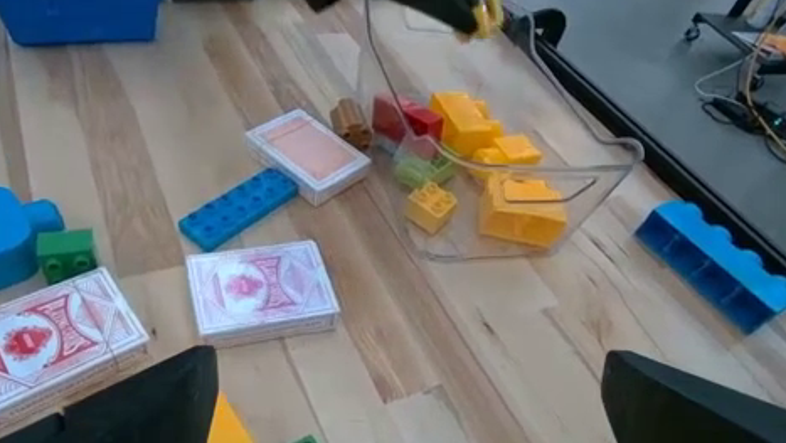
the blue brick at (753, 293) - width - 4.8cm
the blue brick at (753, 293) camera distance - 44.3cm
